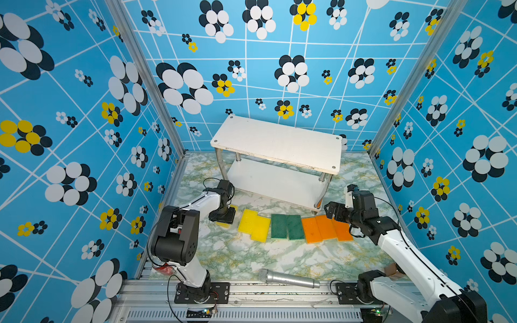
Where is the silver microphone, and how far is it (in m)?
(265, 275), 0.754 m
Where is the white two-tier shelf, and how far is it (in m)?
(295, 171), 1.059 m
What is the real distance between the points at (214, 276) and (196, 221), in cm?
42.2
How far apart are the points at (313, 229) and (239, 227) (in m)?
0.339
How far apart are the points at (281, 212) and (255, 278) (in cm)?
32.0
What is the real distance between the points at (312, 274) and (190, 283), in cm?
46.5
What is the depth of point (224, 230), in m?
0.913
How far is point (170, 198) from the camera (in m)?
1.048
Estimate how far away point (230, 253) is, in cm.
85.0
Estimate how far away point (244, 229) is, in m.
0.909
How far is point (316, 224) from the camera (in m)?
0.912
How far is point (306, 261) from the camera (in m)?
0.830
